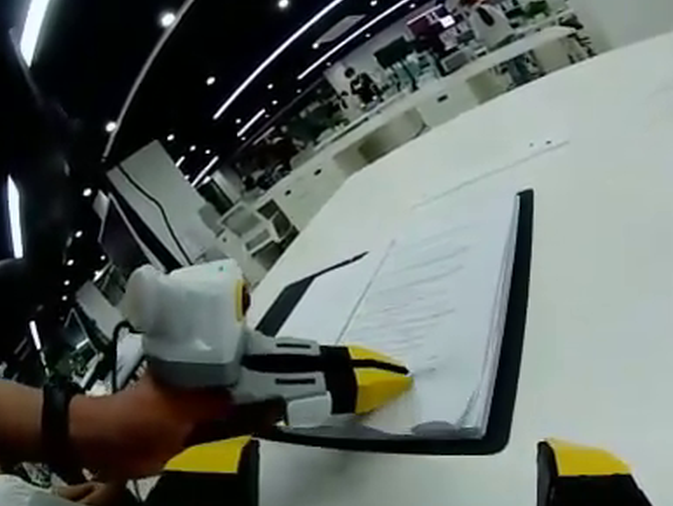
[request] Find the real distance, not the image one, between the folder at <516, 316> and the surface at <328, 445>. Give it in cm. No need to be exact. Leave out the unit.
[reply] 18
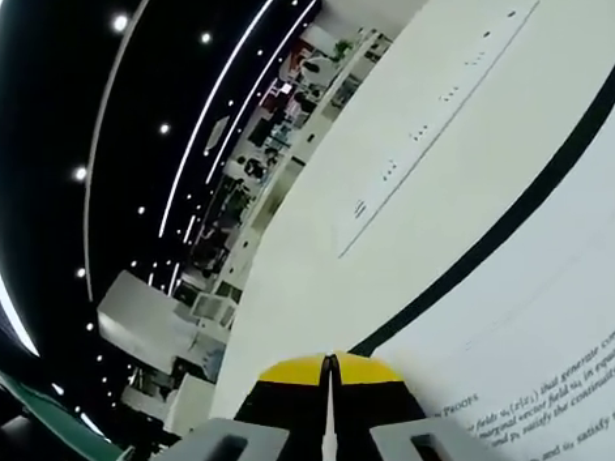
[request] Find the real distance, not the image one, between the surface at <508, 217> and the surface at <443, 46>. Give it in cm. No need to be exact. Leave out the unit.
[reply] 30
